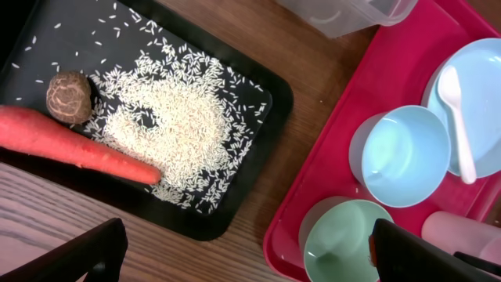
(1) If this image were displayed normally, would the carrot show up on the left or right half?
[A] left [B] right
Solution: A
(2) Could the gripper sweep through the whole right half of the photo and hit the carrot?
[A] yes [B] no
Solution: B
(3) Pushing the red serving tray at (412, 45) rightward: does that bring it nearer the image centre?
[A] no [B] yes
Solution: A
